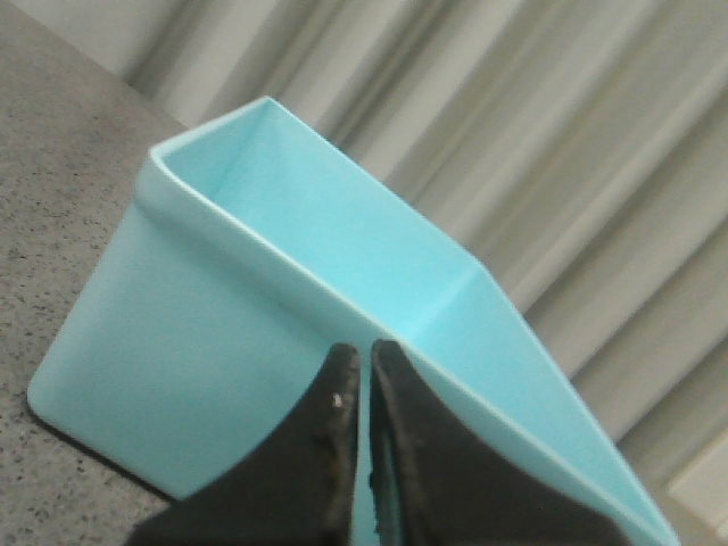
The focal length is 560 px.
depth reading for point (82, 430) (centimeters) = 19.0
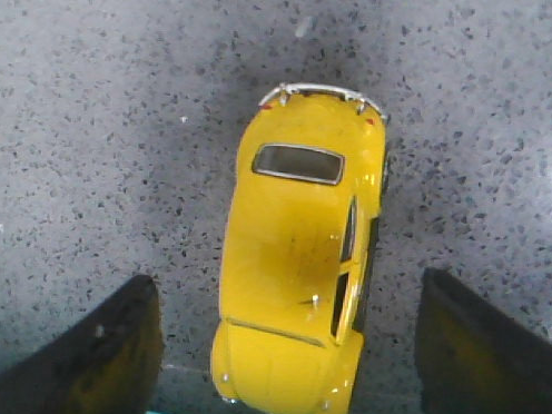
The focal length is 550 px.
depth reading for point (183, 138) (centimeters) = 18.8
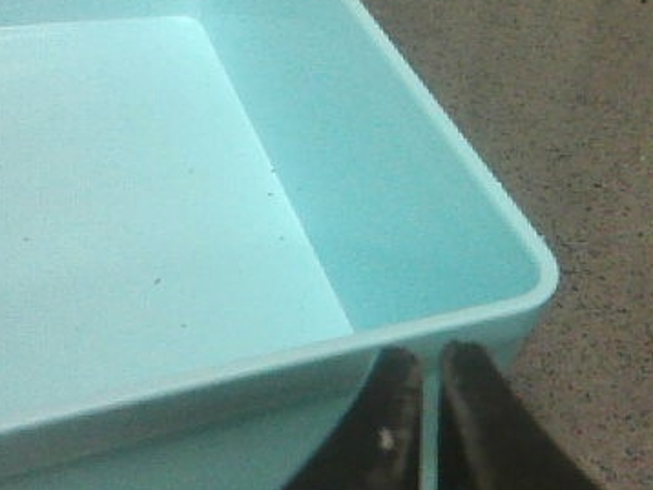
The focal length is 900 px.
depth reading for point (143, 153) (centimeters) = 35.9
